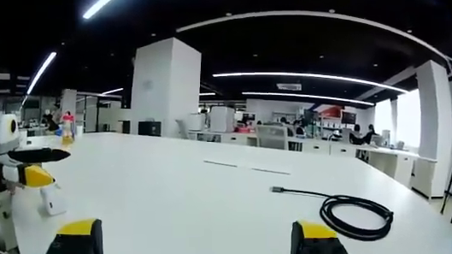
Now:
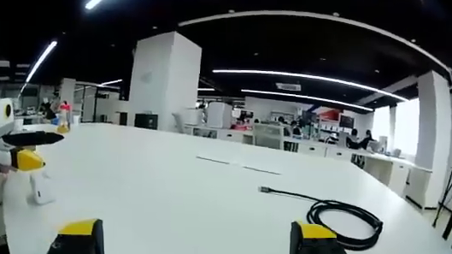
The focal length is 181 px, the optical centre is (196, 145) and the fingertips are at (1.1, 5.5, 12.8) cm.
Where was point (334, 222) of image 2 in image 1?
[346, 215]
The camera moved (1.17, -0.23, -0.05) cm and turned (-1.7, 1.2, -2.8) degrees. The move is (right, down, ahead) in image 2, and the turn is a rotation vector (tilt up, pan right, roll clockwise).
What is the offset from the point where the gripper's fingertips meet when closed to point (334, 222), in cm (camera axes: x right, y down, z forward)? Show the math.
Same point in image 1: (346, 215)
Lens distortion: too large to triangulate
Depth by eye ≈ 21.0 cm
Right of the camera ≈ 22.5 cm
Down from the camera ≈ 12.6 cm
Offset = (right, down, depth) − fingertips = (22.5, 12.6, 21.0) − (1.1, 5.5, 12.8) = (21.4, 7.1, 8.2) cm
Between the fingers? no
